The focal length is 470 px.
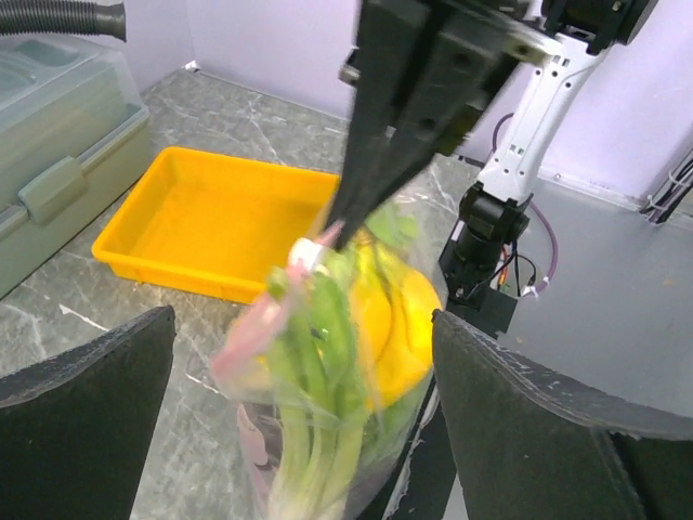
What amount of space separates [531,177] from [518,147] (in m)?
0.045

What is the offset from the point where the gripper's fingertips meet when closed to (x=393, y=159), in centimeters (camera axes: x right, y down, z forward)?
(3.5, -6.3, 6.3)

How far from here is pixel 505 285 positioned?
2.319 ft

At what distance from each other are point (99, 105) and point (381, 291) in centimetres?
57.5

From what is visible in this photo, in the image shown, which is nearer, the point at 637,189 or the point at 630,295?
the point at 630,295

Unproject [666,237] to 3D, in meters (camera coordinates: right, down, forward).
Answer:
(0.535, -0.037, 0.806)

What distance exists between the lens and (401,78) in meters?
0.192

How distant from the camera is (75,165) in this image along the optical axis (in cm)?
61.5

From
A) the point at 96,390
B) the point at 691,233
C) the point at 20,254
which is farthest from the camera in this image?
the point at 691,233

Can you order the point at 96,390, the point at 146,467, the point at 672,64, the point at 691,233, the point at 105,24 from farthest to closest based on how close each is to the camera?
1. the point at 691,233
2. the point at 672,64
3. the point at 105,24
4. the point at 146,467
5. the point at 96,390

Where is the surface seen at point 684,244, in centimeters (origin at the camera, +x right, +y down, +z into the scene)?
(56.1, -2.6, 80.0)

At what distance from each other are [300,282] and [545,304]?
0.571 meters

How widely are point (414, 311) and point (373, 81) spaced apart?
0.147 meters

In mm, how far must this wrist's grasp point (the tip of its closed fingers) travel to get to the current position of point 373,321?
148

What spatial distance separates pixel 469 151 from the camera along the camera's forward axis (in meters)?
0.906

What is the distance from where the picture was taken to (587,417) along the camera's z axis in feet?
0.229

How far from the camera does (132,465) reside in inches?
4.46

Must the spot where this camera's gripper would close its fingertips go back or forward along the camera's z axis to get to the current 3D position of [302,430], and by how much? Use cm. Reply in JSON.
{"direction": "forward", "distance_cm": 11.1}

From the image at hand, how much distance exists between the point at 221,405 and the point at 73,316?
24.5 centimetres

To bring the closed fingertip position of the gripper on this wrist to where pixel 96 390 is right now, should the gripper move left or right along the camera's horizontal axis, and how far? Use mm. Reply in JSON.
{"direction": "left", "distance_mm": 38}

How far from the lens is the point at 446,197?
2.712 feet

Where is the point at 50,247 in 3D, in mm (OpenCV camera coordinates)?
(-428, -18, 650)

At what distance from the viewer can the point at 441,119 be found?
0.645 feet

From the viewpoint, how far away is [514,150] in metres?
0.566

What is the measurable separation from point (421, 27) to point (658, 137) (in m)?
0.785

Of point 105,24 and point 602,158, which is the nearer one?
point 105,24

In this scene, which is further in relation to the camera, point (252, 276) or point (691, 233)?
point (691, 233)
